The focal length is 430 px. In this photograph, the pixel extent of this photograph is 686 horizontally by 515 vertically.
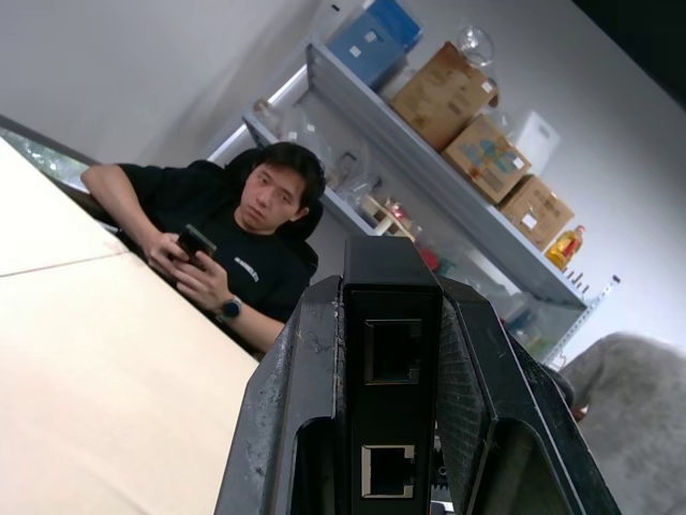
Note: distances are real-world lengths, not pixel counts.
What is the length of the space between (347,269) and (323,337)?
24 millimetres

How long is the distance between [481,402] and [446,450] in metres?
0.02

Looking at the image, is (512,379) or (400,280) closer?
(512,379)

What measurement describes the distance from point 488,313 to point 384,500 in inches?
1.80

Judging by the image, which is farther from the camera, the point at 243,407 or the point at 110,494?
the point at 110,494

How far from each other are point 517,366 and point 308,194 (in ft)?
3.35

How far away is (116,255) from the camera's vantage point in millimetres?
578

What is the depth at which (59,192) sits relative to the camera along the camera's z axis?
1.944 ft

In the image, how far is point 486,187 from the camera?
1.66 meters

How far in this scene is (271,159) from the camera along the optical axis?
102.9 cm

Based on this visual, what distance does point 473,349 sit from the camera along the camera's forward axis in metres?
0.07

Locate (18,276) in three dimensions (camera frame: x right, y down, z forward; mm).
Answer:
(-272, 15, 352)

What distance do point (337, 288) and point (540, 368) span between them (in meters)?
0.04

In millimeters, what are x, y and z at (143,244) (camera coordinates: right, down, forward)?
(-423, -32, 899)

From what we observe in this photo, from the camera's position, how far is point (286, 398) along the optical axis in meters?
0.06

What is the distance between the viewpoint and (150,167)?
1.04 meters

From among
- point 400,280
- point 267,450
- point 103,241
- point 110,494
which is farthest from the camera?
point 103,241

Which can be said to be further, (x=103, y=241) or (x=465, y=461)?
(x=103, y=241)

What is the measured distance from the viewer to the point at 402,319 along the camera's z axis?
0.272 ft

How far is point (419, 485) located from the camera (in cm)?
8.9

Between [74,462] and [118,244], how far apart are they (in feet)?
1.46

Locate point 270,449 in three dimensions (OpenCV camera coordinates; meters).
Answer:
(-0.010, 0.026, 0.057)

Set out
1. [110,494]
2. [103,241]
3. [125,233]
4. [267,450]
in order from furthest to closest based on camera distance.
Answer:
[125,233] > [103,241] > [110,494] > [267,450]
